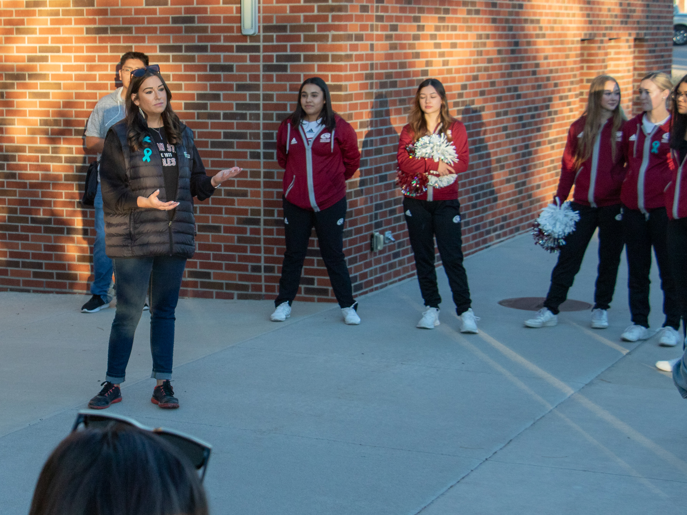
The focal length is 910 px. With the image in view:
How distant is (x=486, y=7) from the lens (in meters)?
10.0

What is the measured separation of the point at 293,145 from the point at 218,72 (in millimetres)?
1180

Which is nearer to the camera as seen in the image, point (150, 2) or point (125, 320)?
point (125, 320)

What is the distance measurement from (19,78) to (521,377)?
17.8 feet

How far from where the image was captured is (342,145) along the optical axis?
7.19m

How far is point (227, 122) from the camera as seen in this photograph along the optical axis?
7934 millimetres

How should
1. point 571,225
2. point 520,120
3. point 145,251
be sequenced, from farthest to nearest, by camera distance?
1. point 520,120
2. point 571,225
3. point 145,251

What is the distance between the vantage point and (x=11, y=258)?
8711 millimetres

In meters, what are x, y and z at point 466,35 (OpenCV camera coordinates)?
(1.31, -2.36, 9.67)

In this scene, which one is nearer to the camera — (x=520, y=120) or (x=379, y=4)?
(x=379, y=4)

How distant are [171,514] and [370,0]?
7099 millimetres

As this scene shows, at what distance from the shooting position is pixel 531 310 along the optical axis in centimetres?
776

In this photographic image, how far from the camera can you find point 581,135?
698cm

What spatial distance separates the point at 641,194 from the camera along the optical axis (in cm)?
647

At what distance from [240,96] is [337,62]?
35.7 inches

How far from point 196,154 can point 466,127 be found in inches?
197

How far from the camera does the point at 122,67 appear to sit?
738 cm

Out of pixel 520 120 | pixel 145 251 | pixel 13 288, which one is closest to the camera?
pixel 145 251

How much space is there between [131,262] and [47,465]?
3.98 m

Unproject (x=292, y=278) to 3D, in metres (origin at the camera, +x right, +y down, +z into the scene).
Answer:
(-0.41, 0.17, 7.42)

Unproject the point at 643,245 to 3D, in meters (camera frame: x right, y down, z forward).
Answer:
(2.21, -0.09, 6.67)

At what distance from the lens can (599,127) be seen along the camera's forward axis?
696 centimetres

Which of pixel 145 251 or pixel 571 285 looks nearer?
pixel 145 251
